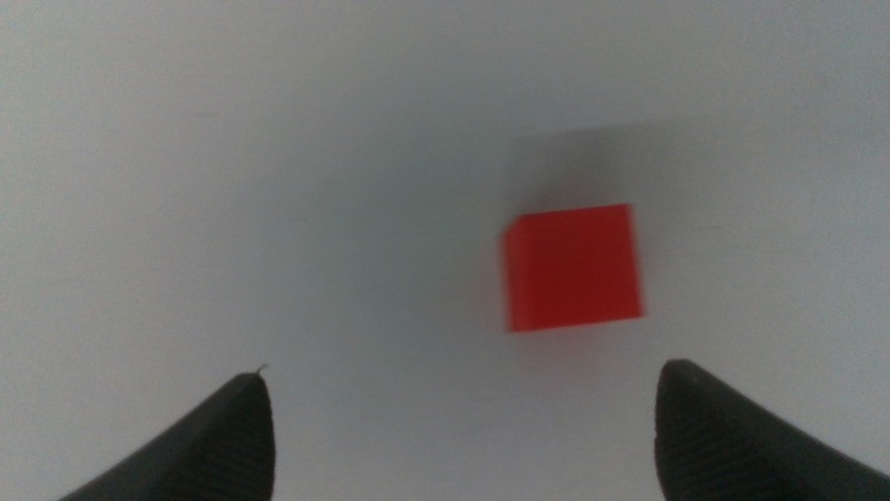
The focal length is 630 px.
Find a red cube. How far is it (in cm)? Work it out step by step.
Pixel: (573, 276)
Opposite edges: (564, 210), (577, 323)
Size in pixels = √((577 - 564)² + (323 - 210)²) = 114 px
True size ≈ 4.7 cm
Distance = focal length · true size / size in pixels = 630 · 4.7 / 114 = 26.0 cm
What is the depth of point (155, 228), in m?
0.304
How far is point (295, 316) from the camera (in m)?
0.303
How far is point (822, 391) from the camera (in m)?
0.312
